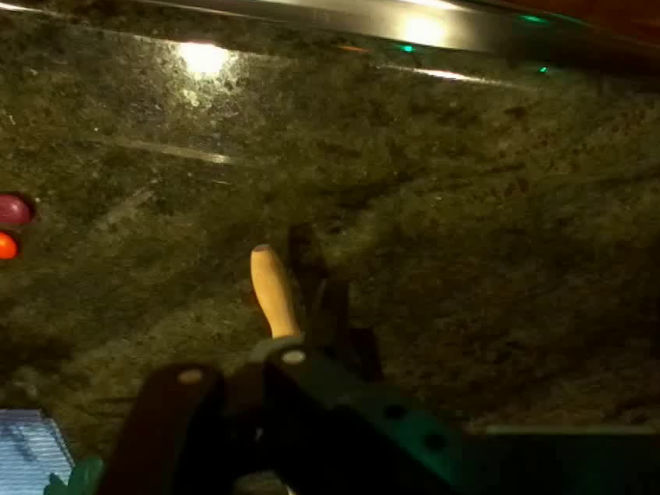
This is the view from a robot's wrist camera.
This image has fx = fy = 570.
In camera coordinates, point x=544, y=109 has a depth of 32.8 cm.
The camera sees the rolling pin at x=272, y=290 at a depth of 38.1 cm.
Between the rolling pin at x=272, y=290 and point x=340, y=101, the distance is 12.9 cm.
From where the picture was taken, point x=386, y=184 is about 37.3 cm away.
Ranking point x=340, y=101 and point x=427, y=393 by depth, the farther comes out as point x=427, y=393.
